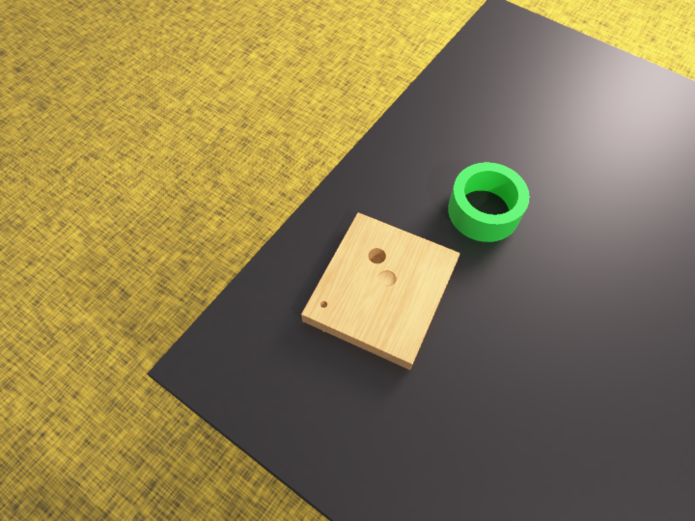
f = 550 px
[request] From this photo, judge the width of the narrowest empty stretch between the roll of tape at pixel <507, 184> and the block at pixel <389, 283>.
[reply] 4.5 centimeters
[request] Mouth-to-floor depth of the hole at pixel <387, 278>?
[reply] 0.4 centimeters
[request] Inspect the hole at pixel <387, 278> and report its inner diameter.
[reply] 2.4 centimeters
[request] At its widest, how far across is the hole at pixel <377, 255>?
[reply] 2.5 centimeters
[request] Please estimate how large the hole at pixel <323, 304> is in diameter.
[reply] 1.0 centimeters
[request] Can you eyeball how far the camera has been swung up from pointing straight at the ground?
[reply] 28 deg
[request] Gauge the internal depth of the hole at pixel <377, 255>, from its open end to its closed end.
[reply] 2.2 centimeters
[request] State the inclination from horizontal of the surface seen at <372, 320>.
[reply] 0 deg
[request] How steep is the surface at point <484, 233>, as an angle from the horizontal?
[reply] 90 deg
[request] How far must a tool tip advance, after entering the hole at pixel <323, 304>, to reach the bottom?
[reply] 0.9 centimeters
